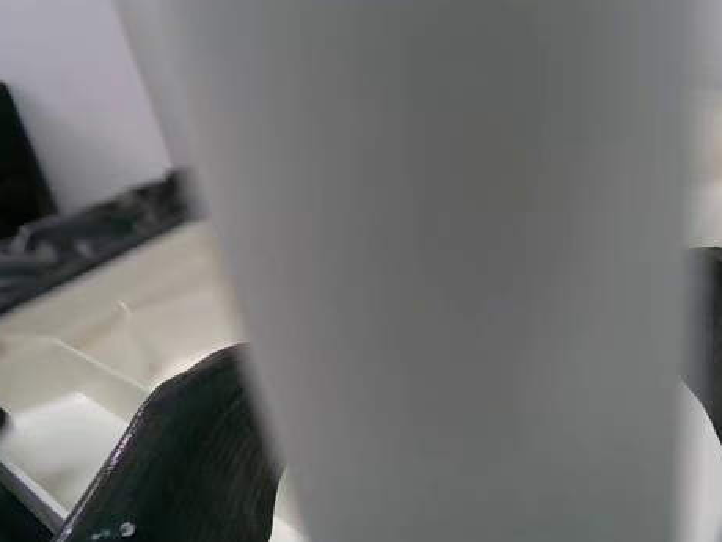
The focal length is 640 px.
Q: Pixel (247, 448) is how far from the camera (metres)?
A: ~0.073 metres
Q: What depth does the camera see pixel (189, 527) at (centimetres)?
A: ~6.5 centimetres
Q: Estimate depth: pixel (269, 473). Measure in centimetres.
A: ~7.5 centimetres
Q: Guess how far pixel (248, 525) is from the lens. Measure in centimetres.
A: ~7.3 centimetres
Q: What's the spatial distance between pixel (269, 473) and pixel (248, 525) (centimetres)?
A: ~0.6 centimetres
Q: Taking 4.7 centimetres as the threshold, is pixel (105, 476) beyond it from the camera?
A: yes
